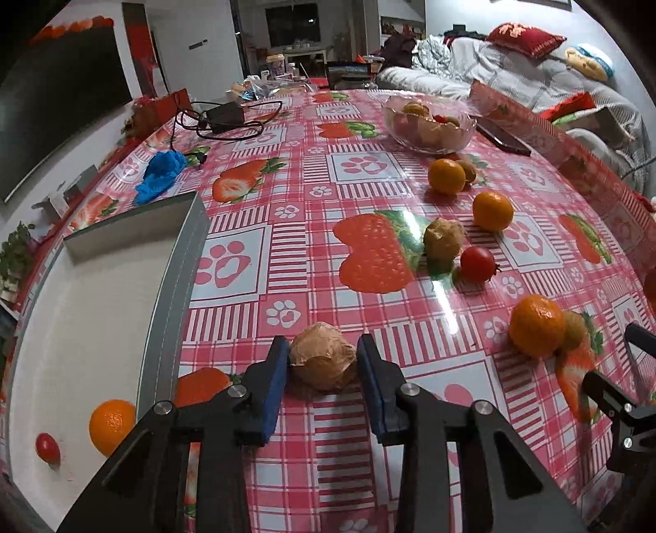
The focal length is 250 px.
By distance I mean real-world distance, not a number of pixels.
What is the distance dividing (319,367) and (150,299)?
0.452 feet

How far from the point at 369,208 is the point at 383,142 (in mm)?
148

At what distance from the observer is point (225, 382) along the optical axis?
0.391ft

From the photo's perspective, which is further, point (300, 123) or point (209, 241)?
point (300, 123)

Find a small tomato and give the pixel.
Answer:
(47, 448)

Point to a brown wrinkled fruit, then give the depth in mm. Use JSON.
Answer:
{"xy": [324, 356], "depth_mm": 102}

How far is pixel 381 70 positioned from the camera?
182.6 cm

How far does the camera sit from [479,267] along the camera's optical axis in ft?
0.439

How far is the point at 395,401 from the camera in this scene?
73mm

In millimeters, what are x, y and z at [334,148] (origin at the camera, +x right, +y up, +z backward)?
(16, 158, -273)

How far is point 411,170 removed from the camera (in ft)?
0.761

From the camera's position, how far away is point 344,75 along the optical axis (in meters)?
0.683

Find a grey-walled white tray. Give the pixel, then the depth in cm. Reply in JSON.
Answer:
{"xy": [172, 263], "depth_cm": 13.2}

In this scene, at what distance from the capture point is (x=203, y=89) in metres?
3.004

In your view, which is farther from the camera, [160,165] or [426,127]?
[160,165]

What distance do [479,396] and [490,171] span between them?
0.263 m

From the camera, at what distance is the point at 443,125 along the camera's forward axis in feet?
0.713

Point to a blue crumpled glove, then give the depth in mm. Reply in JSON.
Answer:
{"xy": [162, 174], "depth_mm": 270}

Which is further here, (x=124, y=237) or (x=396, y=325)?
(x=124, y=237)

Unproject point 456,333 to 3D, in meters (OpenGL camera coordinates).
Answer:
(0.076, -0.030, -0.125)

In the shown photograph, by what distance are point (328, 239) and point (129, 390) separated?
171 millimetres
